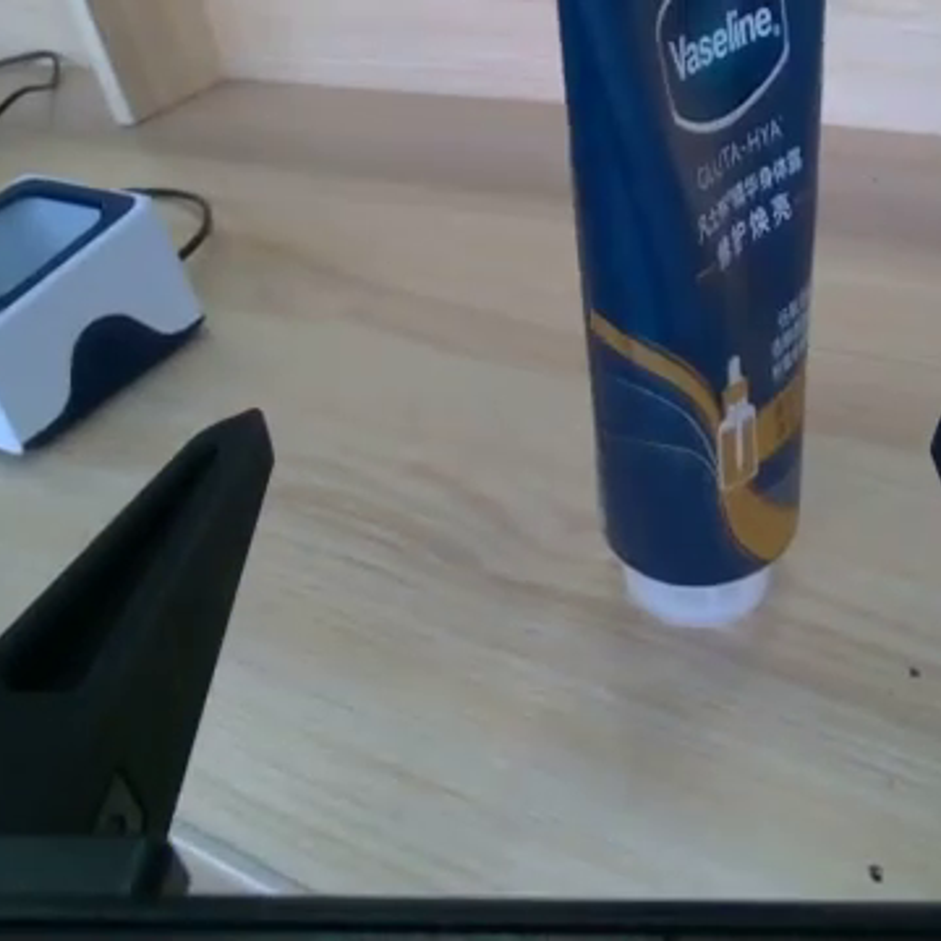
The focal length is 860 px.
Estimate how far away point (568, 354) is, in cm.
35.7
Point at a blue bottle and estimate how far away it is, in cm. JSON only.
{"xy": [691, 69], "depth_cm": 15.4}
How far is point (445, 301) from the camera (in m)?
0.397
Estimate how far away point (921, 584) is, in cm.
25.7
